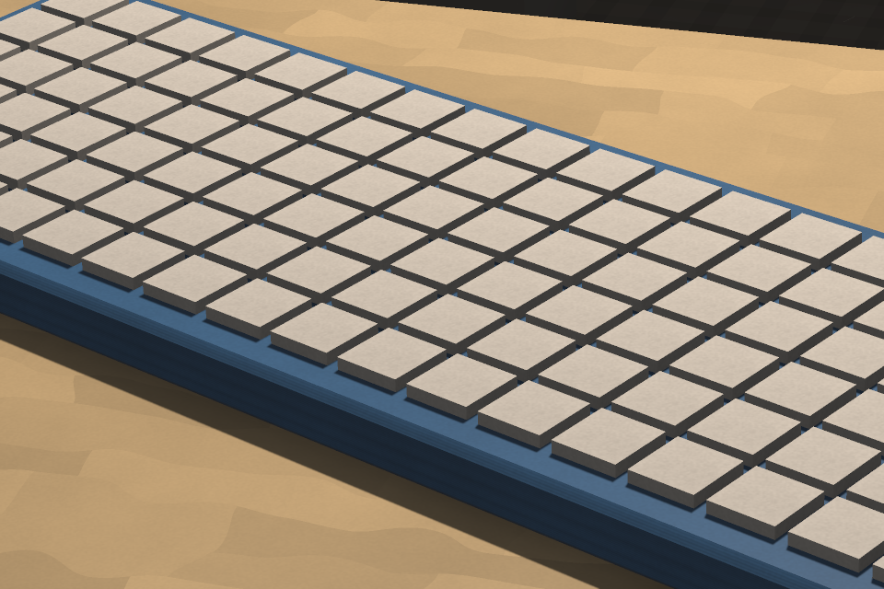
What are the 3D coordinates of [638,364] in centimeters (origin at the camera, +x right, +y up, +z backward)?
(4.0, -1.4, -70.2)

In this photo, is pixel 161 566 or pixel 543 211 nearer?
pixel 161 566

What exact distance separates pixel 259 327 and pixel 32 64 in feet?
0.511

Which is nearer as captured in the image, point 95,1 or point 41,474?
point 41,474

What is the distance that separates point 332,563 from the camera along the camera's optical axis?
2.200 ft

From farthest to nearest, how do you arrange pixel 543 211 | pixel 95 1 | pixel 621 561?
pixel 95 1, pixel 543 211, pixel 621 561

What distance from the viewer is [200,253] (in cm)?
76.0

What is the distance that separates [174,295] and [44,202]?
58mm

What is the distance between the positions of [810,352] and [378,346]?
3.50 inches

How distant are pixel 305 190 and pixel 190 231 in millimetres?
34

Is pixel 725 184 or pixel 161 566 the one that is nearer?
pixel 161 566

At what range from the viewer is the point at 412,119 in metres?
0.813

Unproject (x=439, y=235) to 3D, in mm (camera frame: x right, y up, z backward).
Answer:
(-1, 13, -762)

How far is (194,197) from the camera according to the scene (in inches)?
30.82

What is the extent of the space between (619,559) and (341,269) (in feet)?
0.378

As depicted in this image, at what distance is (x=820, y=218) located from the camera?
2.508ft

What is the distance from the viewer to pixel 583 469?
67.1 cm

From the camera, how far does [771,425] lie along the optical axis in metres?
0.678

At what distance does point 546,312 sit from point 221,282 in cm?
7.2

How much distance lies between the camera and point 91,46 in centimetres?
85.9

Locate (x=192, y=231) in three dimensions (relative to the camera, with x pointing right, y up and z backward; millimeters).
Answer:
(-55, 14, -765)

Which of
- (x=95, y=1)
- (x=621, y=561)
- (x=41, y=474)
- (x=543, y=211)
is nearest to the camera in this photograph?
(x=621, y=561)

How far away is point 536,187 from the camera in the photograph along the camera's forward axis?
2.551 ft
